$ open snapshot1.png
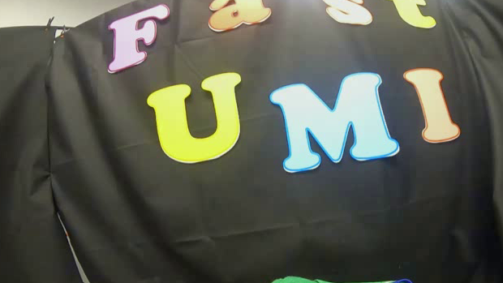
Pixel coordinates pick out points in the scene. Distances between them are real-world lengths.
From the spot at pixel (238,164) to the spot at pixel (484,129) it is thirty-four inches.
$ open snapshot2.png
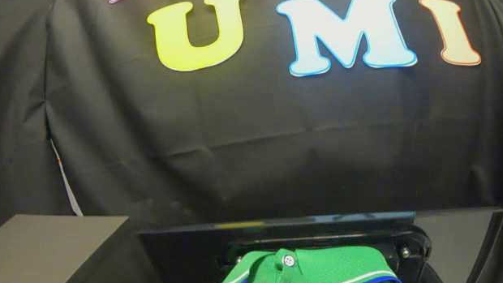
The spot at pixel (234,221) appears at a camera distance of thirty-three inches.
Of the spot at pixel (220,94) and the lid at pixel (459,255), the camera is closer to the lid at pixel (459,255).
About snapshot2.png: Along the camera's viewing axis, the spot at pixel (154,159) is thirty-four inches out.
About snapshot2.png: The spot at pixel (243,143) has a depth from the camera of thirty-one inches.
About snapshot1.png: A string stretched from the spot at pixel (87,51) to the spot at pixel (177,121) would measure twenty-three inches.
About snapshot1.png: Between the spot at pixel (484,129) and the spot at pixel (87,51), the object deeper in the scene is the spot at pixel (87,51).
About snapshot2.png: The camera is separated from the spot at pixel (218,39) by thirty inches.
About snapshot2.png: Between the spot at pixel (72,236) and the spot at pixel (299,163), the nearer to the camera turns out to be the spot at pixel (72,236).
